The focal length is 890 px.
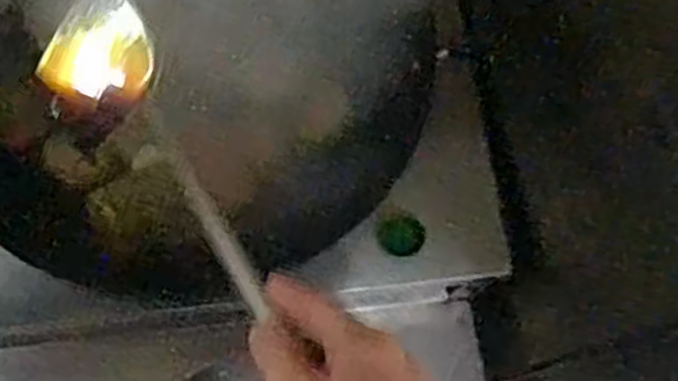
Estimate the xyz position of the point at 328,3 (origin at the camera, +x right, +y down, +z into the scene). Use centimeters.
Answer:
(-1.0, -15.1, 71.5)

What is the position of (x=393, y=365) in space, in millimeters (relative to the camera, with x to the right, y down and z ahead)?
(24, 79, 409)

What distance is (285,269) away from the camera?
633 mm

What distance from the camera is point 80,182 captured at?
0.670 metres

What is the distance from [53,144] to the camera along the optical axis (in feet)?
2.185

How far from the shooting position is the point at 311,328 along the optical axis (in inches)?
17.41

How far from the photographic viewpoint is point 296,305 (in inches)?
17.88

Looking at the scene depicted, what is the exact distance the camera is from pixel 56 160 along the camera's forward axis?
2.183ft

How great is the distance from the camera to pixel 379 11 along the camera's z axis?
711mm

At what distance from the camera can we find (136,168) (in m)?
0.682

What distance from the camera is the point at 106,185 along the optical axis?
679 millimetres
